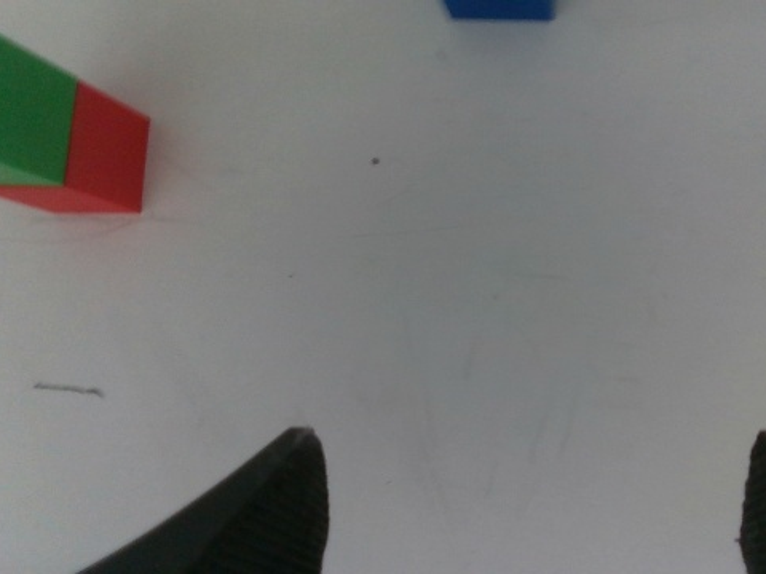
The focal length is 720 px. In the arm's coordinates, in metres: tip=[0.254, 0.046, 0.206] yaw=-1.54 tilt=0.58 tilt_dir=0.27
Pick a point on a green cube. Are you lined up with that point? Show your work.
Green cube: pixel (29, 88)
Where the gripper would land: (580, 460)
Offset right in the image ≈ -0.204 m
Offset up in the image ≈ 0.141 m
Image right, in the arm's axes = (cos(yaw), sin(yaw)) = (cos(-1.54), sin(-1.54)) = (0.031, -1.000)
Image up, in the arm's axes = (-sin(yaw), cos(yaw)) = (1.000, 0.031)
Move = offset right * image right + offset up * image up = -0.204 * (0.031, -1.000) + 0.141 * (1.000, 0.031) = (0.135, 0.208) m
Goal = tip + move = (0.254, 0.046) + (0.135, 0.208) = (0.389, 0.254) m
Distance to move = sqrt(0.135^2 + 0.208^2) = 0.248 m
Lined up (within 0.02 m)? 0.248 >= 0.02, so no
